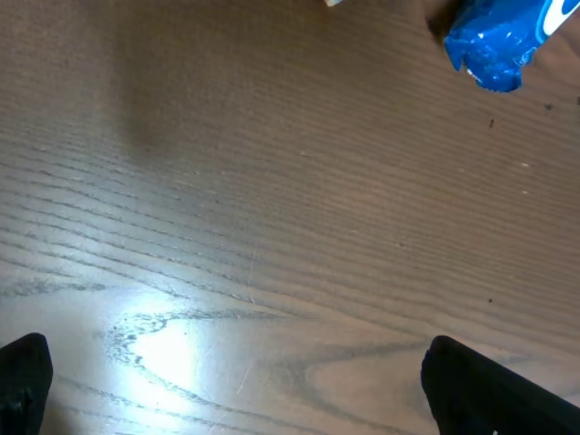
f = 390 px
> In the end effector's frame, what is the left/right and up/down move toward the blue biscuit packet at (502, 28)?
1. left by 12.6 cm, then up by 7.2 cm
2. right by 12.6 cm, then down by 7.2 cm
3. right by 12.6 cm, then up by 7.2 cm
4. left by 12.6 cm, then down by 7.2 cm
3. right by 12.6 cm, then up by 7.2 cm
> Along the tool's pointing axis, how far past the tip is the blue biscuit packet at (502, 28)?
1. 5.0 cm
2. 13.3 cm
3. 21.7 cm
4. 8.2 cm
2. 13.3 cm
